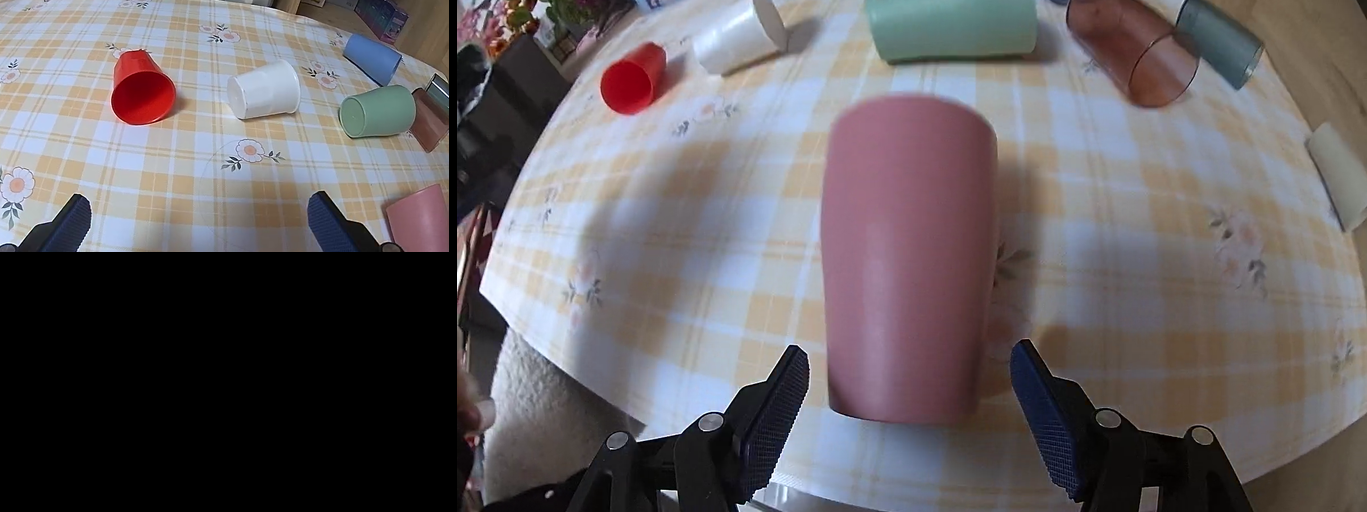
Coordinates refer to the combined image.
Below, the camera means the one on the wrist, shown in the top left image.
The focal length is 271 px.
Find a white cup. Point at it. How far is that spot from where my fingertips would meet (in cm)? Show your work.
Where the fingertips would meet: pixel (197, 187), depth: about 13.1 cm
White cup: pixel (263, 95), depth: about 27.7 cm
Ahead = object depth - fingertip depth = 27.7 - 13.1 = 14.6 cm
Right of the fingertips: about 6.9 cm
Down from the fingertips: about -5.8 cm
Total distance = sqrt(ahead^2 + right^2 + down^2) = sqrt(14.6^2 + 6.9^2 + (-5.8)^2) = 17.2 cm
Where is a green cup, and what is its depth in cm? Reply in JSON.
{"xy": [377, 111], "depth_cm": 28.2}
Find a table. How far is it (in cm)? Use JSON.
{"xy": [68, 142], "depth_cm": 25.4}
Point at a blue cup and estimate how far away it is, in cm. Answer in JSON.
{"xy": [372, 58], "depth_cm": 40.2}
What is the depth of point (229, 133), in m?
0.29
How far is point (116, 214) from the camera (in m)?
0.21
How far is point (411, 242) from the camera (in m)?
0.20
